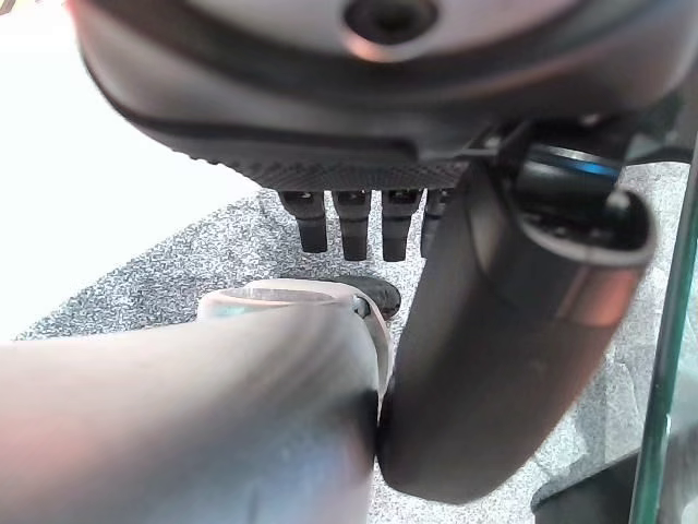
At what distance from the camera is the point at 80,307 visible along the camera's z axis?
0.432m

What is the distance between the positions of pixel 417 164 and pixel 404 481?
0.284 feet

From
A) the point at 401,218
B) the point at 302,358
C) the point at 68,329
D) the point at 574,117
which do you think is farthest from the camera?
the point at 68,329

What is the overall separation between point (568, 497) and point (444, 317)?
2.003ft

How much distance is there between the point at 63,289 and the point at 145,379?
0.498 metres

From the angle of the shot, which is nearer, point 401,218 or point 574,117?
point 574,117

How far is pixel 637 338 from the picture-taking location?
1.796 ft

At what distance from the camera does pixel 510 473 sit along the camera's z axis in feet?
0.267

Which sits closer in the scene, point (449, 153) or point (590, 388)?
point (449, 153)

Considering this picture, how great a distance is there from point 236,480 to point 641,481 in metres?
0.218

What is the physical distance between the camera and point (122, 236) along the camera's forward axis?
1.453ft

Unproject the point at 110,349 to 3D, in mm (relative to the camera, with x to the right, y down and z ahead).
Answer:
(-62, 18, 81)

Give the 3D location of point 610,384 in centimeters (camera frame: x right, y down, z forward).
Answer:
(39.4, 17.5, 53.2)

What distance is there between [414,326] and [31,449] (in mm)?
65

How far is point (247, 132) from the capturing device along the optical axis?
0.201 ft

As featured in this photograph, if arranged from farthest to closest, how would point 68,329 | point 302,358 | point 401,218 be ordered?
point 68,329
point 401,218
point 302,358

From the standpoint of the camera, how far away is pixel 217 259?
0.459 m

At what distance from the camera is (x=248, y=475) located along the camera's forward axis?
6.5 centimetres

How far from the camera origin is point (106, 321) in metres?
0.437

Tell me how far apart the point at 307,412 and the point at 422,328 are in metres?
0.039

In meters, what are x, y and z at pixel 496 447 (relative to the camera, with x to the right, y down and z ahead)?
(0.029, 0.038, 0.073)

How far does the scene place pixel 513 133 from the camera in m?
0.054

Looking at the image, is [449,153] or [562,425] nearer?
[449,153]
